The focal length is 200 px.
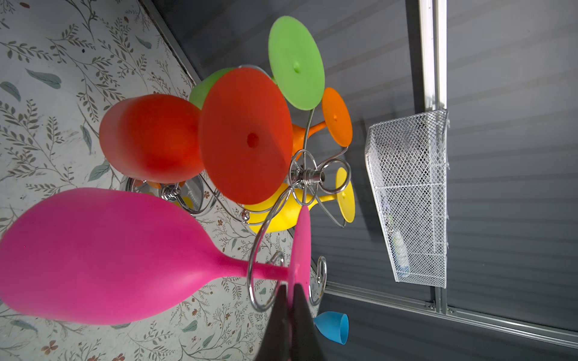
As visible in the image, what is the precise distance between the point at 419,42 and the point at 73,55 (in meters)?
0.529

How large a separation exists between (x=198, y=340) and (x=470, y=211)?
65.9 cm

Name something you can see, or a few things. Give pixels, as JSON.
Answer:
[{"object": "wine glass rack", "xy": [308, 178]}, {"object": "pink wine glass", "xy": [93, 250]}]

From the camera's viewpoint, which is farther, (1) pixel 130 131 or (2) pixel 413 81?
(2) pixel 413 81

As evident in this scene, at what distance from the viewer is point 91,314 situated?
0.106 m

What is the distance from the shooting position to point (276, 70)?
170mm

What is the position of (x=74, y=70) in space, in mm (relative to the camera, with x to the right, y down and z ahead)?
(-325, -156, 306)

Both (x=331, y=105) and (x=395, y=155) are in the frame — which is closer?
(x=331, y=105)

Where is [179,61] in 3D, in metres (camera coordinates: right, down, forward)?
(-0.244, -0.247, 0.449)

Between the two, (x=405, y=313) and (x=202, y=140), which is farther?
(x=405, y=313)

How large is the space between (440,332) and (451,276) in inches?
10.01

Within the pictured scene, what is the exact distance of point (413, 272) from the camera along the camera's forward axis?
498 mm

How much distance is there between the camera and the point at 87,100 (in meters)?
0.315

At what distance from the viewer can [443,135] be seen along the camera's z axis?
350 mm

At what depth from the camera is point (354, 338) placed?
0.823 metres

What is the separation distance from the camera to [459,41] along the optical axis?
0.973 ft

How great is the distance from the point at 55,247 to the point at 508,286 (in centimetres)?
89.9

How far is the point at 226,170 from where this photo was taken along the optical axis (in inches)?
4.38
